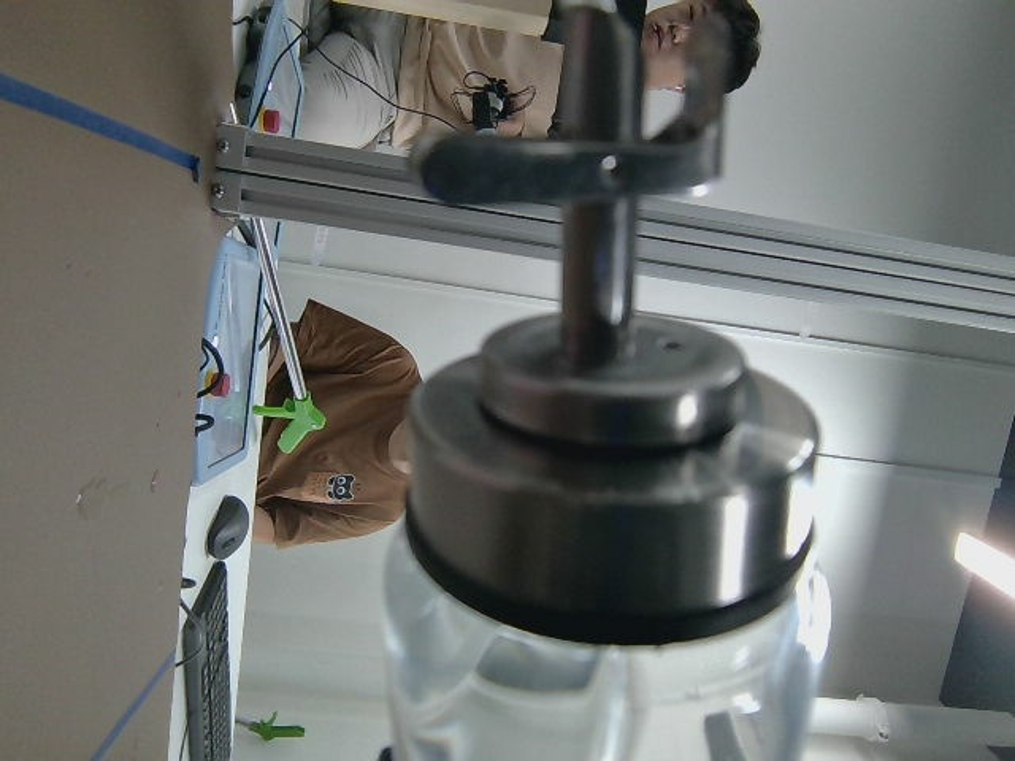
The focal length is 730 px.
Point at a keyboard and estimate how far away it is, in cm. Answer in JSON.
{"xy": [206, 633], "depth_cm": 102.7}
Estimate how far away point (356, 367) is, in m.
1.644
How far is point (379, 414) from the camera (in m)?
1.653
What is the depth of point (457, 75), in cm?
158.6
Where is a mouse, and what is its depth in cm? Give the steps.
Pixel: (227, 531)
Endpoints: (214, 557), (242, 501)
Size in pixels = √((242 − 214)² + (557 − 501)²) = 63 px
Real size ≈ 8.8 cm
Depth = focal length × real size ÷ size in pixels = 730 × 8.8 ÷ 63 = 102.0 cm
